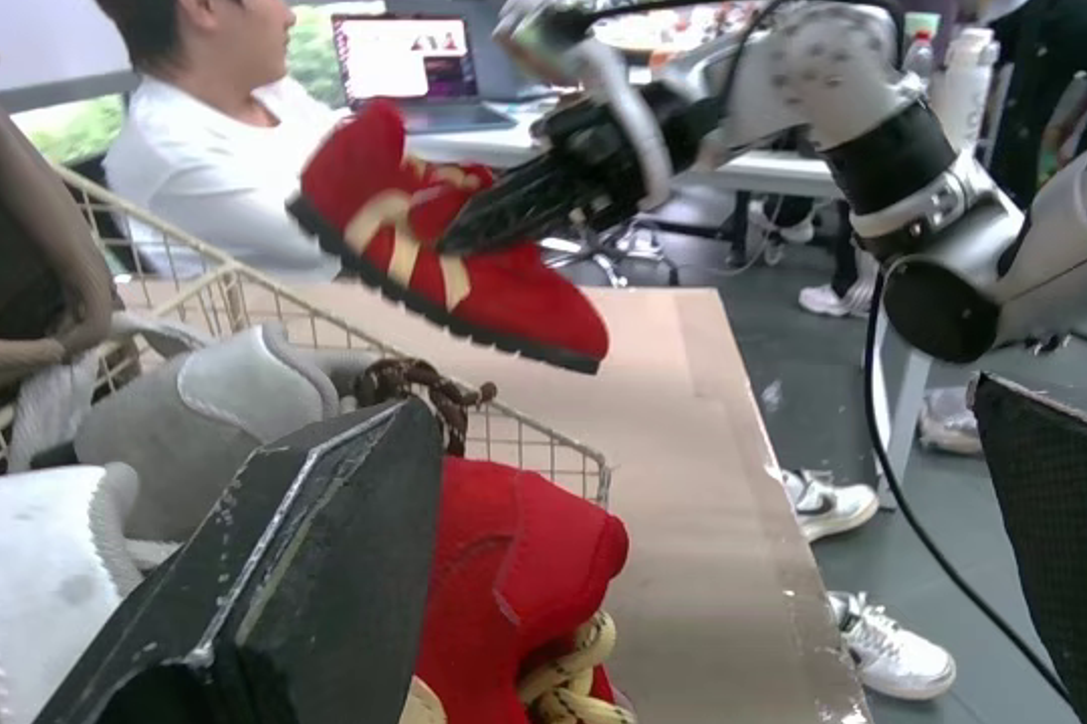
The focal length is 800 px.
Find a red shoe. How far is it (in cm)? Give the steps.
Position in the image: (372, 202)
Edge pixels: (316, 151), (606, 349)
Apparent span = sqrt((606 - 316)^2 + (349 - 151)^2) = 351 px
True span: about 14.7 cm
Distance = focal length * true span / apparent span = 800 * 14.7 / 351 = 33.5 cm
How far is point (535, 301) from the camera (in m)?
0.345
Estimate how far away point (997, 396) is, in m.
0.097
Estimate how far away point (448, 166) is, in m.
0.351
